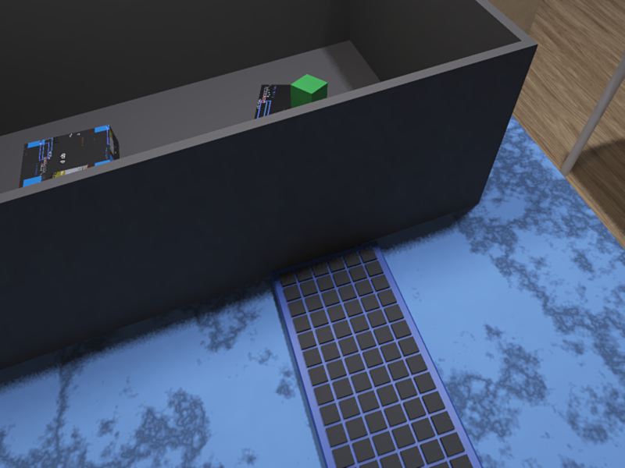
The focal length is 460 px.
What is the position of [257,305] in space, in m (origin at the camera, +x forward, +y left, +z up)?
(0.514, 0.062, -0.080)

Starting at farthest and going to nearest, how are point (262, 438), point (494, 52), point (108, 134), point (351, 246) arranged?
point (108, 134) → point (351, 246) → point (262, 438) → point (494, 52)

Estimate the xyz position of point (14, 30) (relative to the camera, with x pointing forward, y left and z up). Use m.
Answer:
(0.598, 0.388, 0.265)

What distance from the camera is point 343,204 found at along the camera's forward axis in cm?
47.6

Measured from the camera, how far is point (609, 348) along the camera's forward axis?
1.514 ft

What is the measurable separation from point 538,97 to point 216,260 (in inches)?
65.25

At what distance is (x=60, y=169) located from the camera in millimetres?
603

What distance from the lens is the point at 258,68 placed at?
0.76 metres

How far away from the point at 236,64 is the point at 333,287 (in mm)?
440

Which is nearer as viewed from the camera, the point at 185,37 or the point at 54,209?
the point at 54,209

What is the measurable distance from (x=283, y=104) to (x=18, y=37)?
0.36 meters

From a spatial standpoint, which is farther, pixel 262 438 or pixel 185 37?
pixel 185 37

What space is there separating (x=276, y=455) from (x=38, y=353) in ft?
0.91

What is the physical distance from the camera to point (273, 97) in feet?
2.19

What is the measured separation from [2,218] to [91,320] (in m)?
0.17

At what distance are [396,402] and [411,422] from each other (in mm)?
22

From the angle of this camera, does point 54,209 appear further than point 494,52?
No

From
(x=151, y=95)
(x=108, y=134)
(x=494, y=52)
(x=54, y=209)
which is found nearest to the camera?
(x=54, y=209)

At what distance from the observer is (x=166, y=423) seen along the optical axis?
447 millimetres

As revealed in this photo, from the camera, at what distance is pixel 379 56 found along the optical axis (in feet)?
2.27

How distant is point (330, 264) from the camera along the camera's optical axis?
1.701ft

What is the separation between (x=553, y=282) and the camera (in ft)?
1.66

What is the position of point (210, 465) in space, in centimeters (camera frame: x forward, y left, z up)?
(42.3, 9.4, -21.3)
